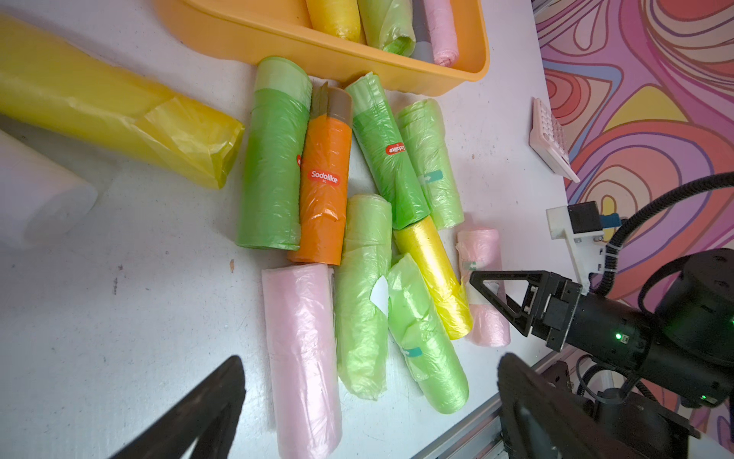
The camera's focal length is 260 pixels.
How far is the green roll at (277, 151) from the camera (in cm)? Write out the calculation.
Physical size ≈ 14.6 cm
Opposite edges: (267, 247), (287, 59)
Apparent size = √((287 − 267)² + (247 − 59)²) = 189 px
Depth = focal length × physical size / apparent size = 260 × 14.6 / 189 = 20.1 cm
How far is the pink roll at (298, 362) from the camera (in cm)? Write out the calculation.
Physical size ≈ 4.8 cm
Opposite edges: (270, 365), (336, 359)
Apparent size = √((336 − 270)² + (365 − 359)²) = 66 px
Depth = focal length × physical size / apparent size = 260 × 4.8 / 66 = 18.9 cm
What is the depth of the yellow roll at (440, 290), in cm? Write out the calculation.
Physical size ≈ 12.9 cm
Opposite edges: (411, 225), (461, 337)
Apparent size = √((461 − 411)² + (337 − 225)²) = 123 px
Depth = focal length × physical size / apparent size = 260 × 12.9 / 123 = 27.3 cm
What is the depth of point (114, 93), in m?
0.144
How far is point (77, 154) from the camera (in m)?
0.165
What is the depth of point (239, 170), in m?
0.216
